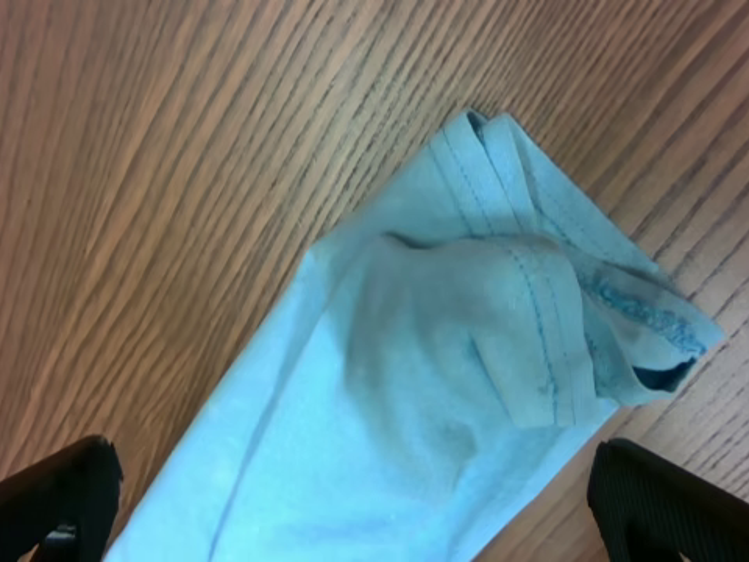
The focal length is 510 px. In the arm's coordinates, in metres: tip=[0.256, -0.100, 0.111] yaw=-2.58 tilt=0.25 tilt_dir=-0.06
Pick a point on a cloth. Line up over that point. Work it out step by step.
Cloth: at (475, 320)
Where the gripper would land: (402, 321)
Error right in the picture ≈ 0.023 m
Error up in the picture ≈ 0.004 m
Picture right, in the arm's axes = (cos(yaw), sin(yaw)) = (cos(-2.58), sin(-2.58)) = (-0.846, -0.533)
Picture up, in the arm's axes = (-sin(yaw), cos(yaw)) = (0.533, -0.846)
Move = error right · picture right + error up · picture up = 0.023 · (-0.846, -0.533) + 0.004 · (0.533, -0.846) = (-0.017, -0.016) m
Goal = tip + move = (0.256, -0.100) + (-0.017, -0.016) = (0.239, -0.116) m
Distance to move = √((-0.017)² + (-0.016)²) = 0.023 m
Lined up before the move (within 0.02 m)? 0.023 ≥ 0.02, so no
